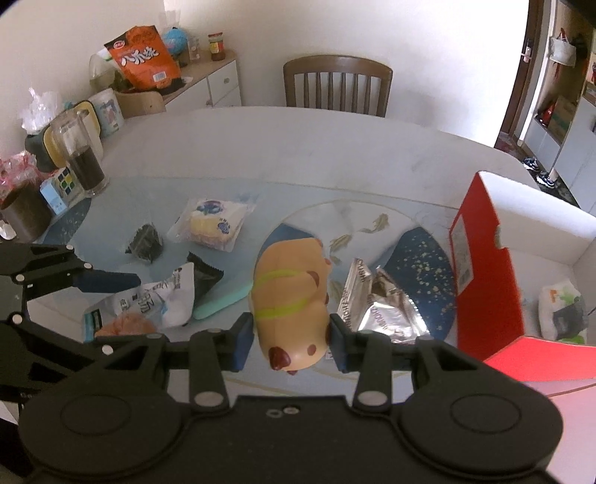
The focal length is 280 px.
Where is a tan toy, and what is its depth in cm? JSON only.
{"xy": [292, 294], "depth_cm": 12.9}
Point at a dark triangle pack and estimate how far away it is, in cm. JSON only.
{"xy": [147, 240], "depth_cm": 32.2}
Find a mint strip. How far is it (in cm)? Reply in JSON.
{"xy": [224, 300], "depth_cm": 29.6}
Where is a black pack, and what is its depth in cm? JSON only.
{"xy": [205, 276], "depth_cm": 28.6}
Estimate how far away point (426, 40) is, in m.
0.801
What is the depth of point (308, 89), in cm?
105.5
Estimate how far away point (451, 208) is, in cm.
38.5
